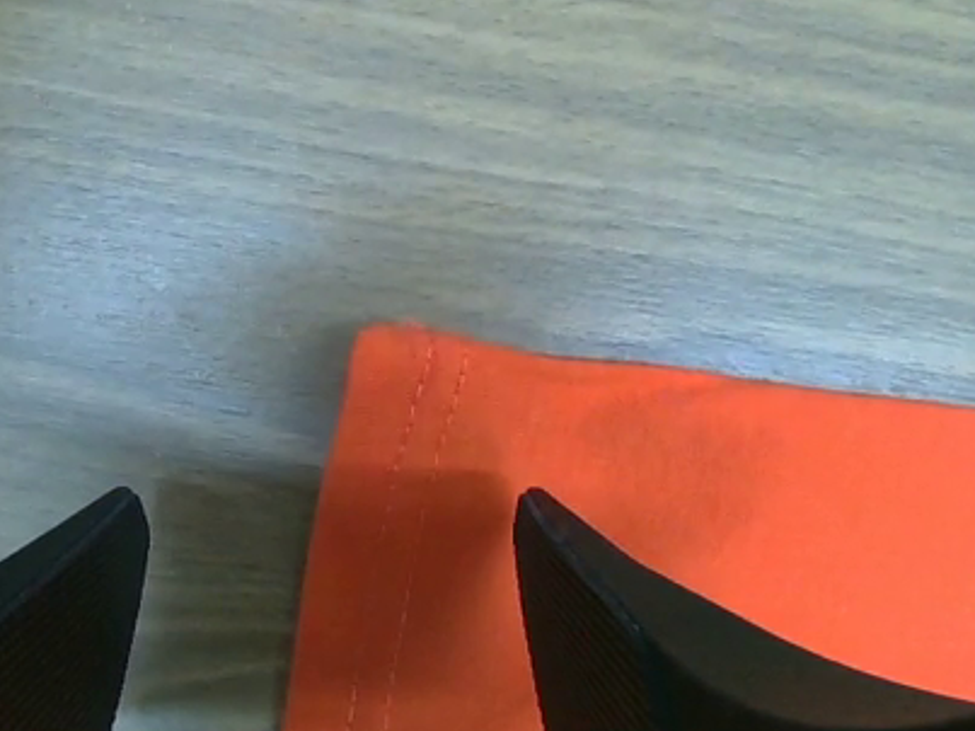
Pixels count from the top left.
Operator: Is the orange cloth seen at [935, 548] leftwards compared to the claw? Write 1 for yes and 0 for no.
Robot: 0
Operator: Looking at this photo, what's the depth of the orange cloth seen at [935, 548] (millimeters)? A rough figure will do.
Robot: 165 mm.
